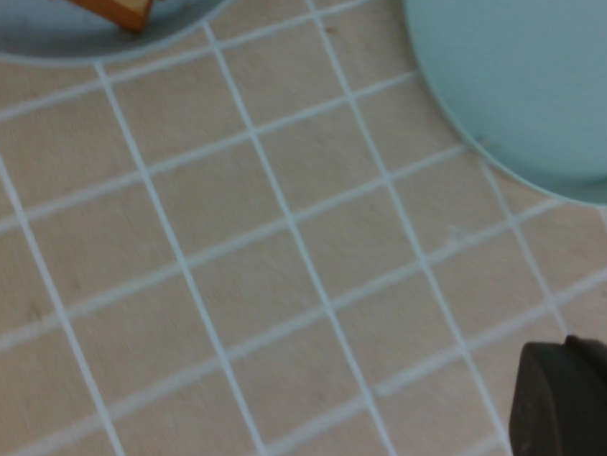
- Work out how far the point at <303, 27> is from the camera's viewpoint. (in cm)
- 30.4 cm
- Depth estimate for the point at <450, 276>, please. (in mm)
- 292 mm
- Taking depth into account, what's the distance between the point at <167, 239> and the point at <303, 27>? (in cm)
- 11.9 cm
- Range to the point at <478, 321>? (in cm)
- 29.0 cm
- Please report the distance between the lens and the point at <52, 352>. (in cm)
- 25.0 cm
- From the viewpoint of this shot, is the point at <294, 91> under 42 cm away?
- Yes
